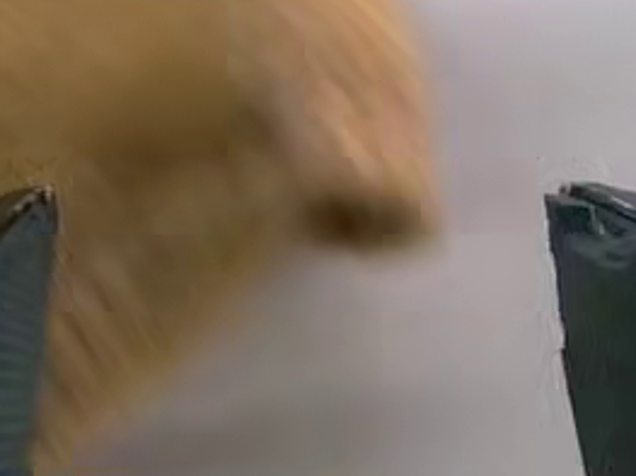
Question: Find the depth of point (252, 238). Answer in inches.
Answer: From the lens, point (252, 238) is about 4.1 in away.

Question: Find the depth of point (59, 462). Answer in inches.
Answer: From the lens, point (59, 462) is about 3.9 in away.

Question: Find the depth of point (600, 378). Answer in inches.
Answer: From the lens, point (600, 378) is about 3.6 in away.

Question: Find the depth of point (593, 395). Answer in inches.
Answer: From the lens, point (593, 395) is about 3.7 in away.

